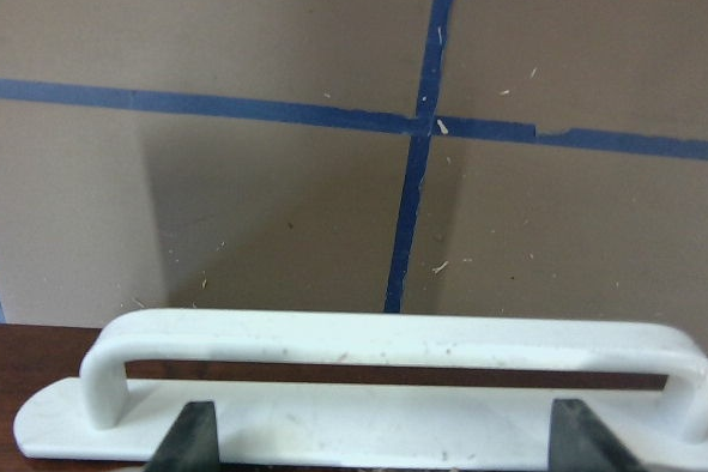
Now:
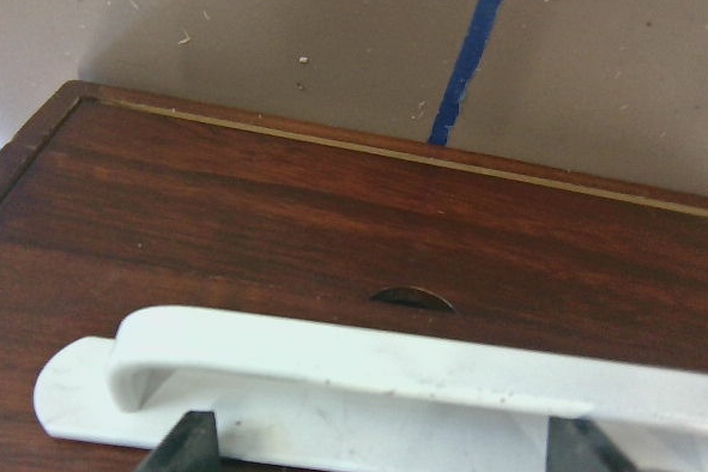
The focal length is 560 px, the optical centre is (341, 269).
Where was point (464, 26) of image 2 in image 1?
[382, 294]
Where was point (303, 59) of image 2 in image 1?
hidden
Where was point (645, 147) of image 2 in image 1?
hidden
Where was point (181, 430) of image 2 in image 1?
on the gripper
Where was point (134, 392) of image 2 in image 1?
moved
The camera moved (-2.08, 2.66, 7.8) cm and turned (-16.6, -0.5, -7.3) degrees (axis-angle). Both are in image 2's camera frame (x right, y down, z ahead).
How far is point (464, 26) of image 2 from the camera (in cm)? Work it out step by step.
Match in image 1: (382, 294)
Lens distortion: small
With the camera's turn undone = (382, 294) rotated by (16.6, 0.5, 7.3) degrees = (395, 135)
Shift in y = 135 - 26 = 109 px
Pixels from centre = 135 - 269 = -134 px
Depth = (focal length * move down - pixels from centre * move ahead) / shift = (560 * 2.66 - (-134) * 7.8) / 109 = (1489.6 - (-1045.2)) / 109 = 2534.8 / 109 = 23.3 cm
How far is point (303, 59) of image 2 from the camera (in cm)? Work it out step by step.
Match in image 1: hidden, so can't triangulate
Depth by eye ≈ 25.3 cm
